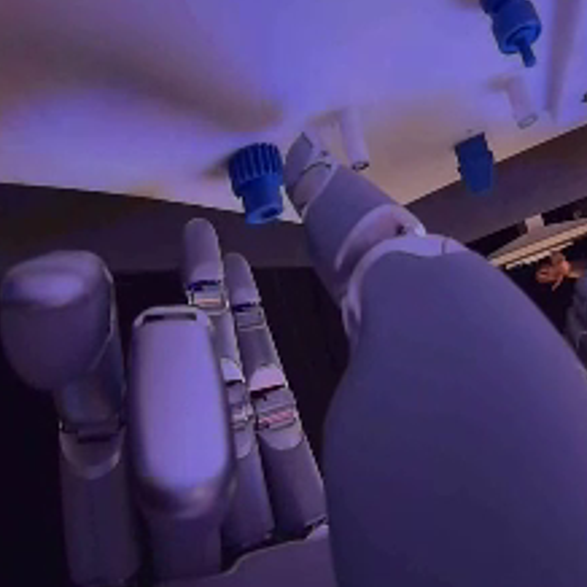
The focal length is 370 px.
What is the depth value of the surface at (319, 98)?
12.0 cm.
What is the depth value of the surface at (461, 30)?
9.7 cm.
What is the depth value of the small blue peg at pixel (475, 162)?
17.4 cm.
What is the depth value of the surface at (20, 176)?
10.1 cm.
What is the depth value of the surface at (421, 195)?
25.7 cm.
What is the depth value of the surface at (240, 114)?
11.7 cm.
